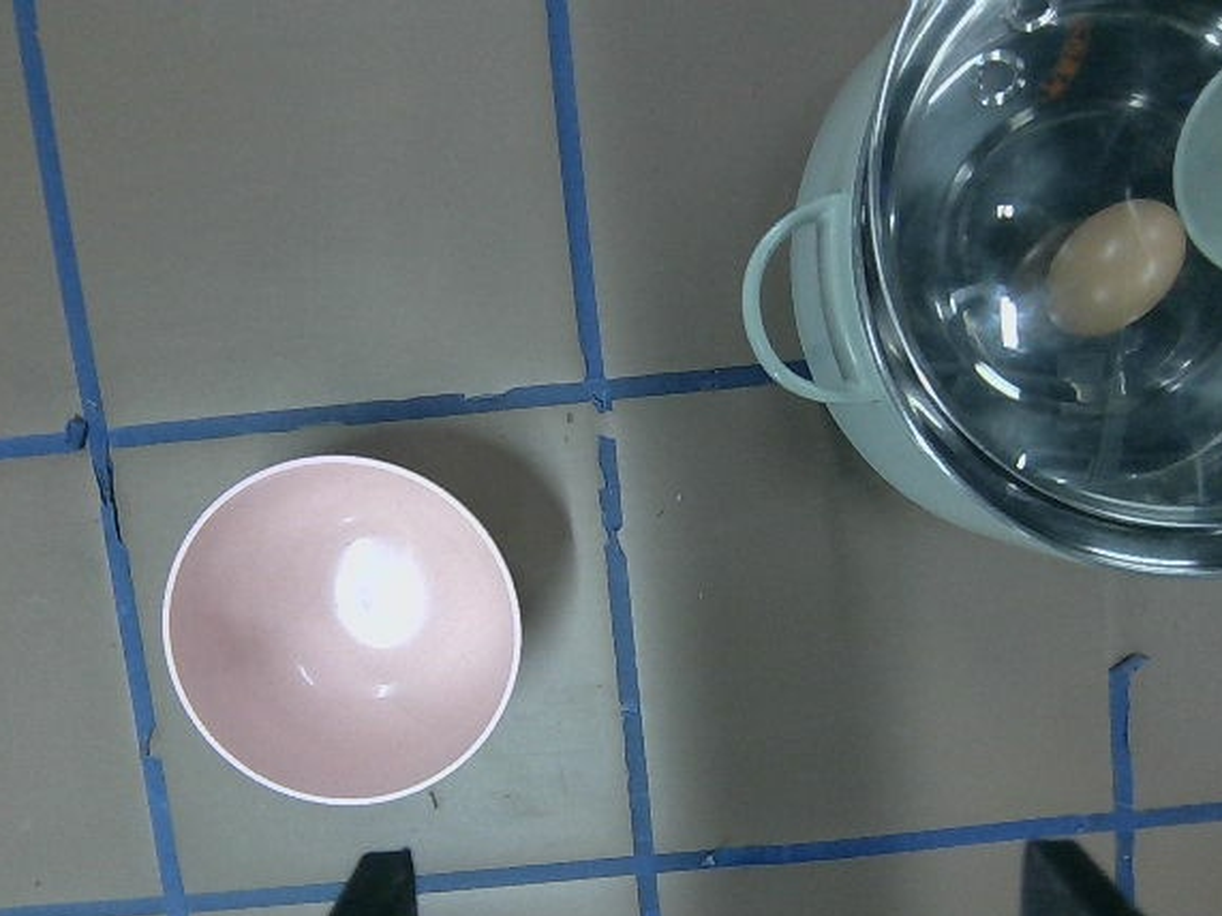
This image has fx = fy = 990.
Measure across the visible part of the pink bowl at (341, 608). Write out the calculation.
Actual size: about 14.6 cm
Opposite edges: (163, 630), (518, 630)
Size in pixels = 518 - 163 = 355 px
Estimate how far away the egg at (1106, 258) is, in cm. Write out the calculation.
Actual size: about 4.3 cm
Opposite edges: (1076, 229), (1155, 307)
Size in pixels = sqrt((1155 - 1076)^2 + (307 - 229)^2) = 111 px
Distance = focal length * actual size / size in pixels = 990 * 4.3 / 111 = 38.4 cm
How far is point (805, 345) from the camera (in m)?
0.401
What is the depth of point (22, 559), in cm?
47.6
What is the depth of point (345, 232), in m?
0.454
